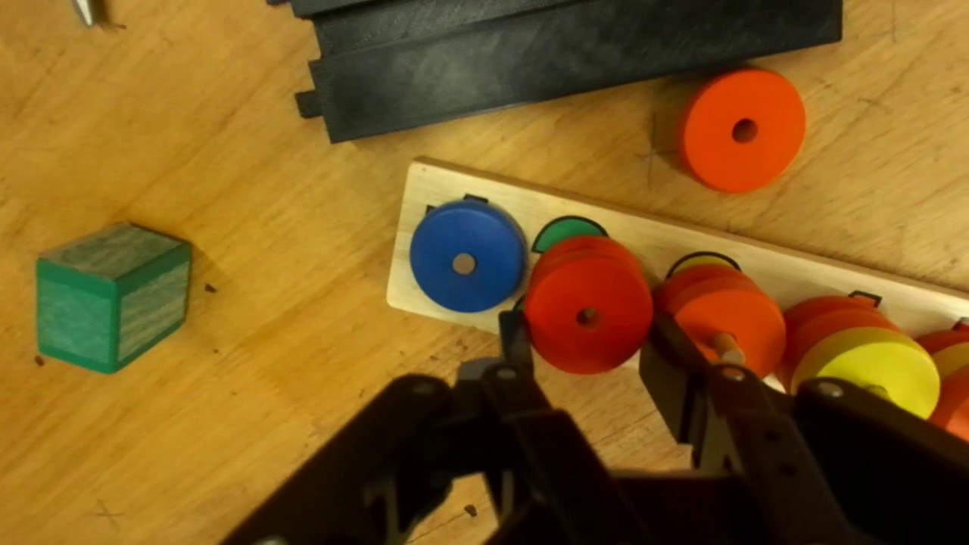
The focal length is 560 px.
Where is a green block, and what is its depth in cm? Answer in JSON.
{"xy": [76, 315], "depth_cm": 17.9}
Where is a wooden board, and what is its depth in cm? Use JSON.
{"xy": [636, 238], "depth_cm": 18.4}
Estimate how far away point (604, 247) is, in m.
0.165
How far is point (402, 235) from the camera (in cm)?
19.3
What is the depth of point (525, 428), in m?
0.099
